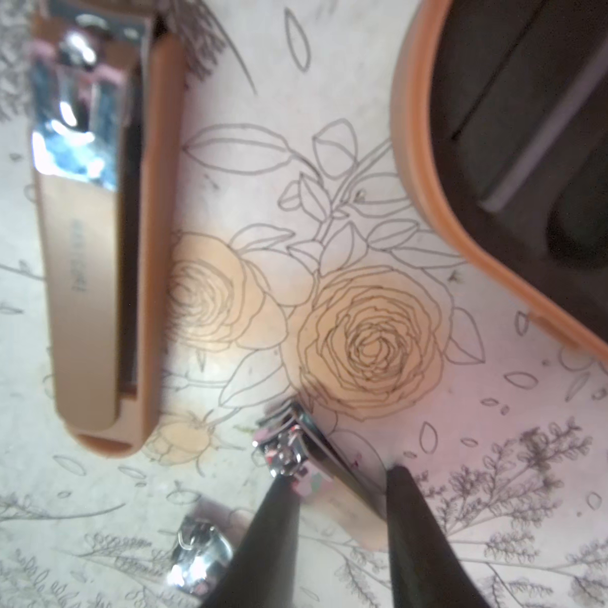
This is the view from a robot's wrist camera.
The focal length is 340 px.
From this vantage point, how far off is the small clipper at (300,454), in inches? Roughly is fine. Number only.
3
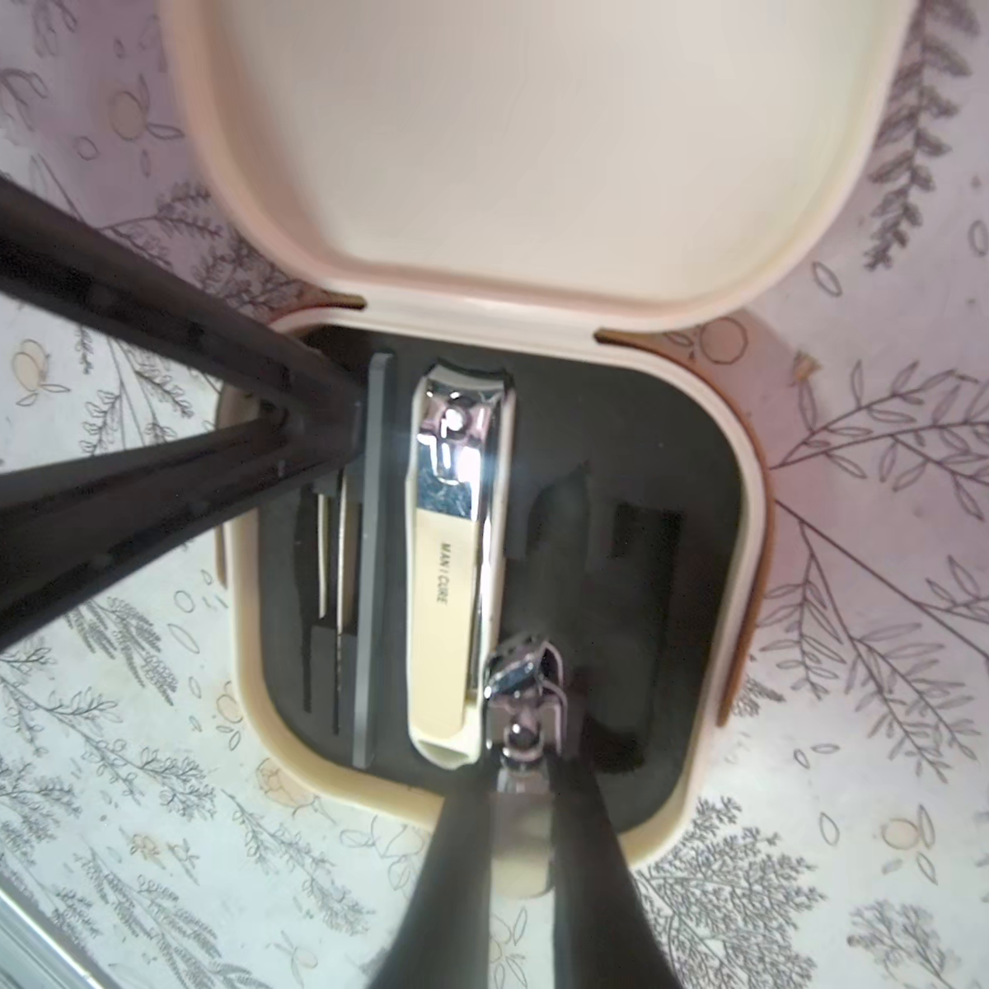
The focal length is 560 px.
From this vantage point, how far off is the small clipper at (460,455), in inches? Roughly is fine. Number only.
4
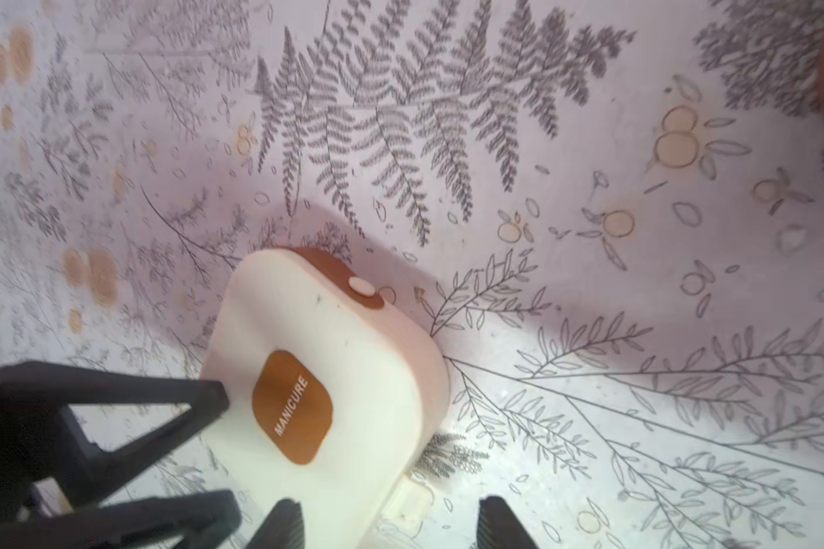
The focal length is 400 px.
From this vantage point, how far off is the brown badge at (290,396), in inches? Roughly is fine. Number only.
6
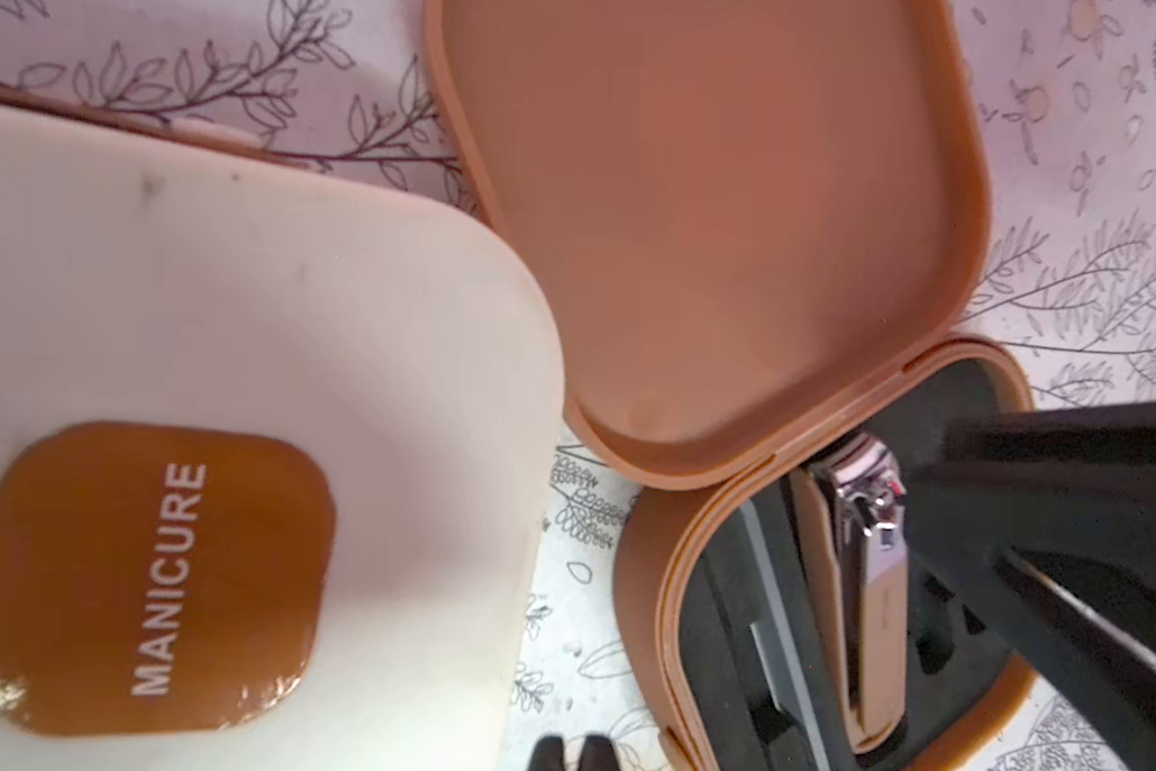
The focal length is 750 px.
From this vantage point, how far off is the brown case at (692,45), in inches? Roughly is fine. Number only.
6
